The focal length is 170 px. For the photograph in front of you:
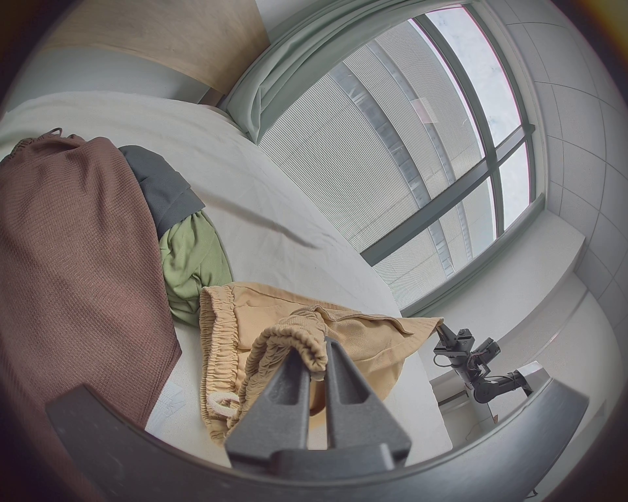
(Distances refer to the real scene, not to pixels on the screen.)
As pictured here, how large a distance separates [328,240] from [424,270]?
1.38 m

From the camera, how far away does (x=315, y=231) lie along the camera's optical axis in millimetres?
714

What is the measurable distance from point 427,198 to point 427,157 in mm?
355

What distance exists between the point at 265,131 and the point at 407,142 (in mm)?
960

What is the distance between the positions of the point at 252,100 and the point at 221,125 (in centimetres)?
24.8

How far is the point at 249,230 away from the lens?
1.096 feet

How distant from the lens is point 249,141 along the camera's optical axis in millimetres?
812

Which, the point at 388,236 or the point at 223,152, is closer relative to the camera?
the point at 223,152

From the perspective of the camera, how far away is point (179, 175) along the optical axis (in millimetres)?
191

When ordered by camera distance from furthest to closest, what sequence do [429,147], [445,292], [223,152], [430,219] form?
[445,292]
[430,219]
[429,147]
[223,152]

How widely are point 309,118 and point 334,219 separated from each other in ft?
2.37

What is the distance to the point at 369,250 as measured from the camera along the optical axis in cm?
148.1

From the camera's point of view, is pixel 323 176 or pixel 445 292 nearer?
pixel 323 176

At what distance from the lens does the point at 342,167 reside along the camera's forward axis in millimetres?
1060

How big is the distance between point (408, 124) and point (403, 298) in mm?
1732

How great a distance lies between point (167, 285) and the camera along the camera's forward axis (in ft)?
0.45

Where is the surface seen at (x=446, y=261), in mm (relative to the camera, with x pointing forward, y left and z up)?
(1548, -1462, -110)

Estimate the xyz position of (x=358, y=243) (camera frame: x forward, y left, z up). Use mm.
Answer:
(1450, -395, 64)

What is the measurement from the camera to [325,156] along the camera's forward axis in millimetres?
1010

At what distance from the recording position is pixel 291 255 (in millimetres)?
418

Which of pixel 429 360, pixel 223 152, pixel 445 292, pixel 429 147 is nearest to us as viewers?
pixel 223 152

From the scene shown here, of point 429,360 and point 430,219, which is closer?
point 430,219

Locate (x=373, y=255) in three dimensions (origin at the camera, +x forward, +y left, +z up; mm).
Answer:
(1434, -531, -36)
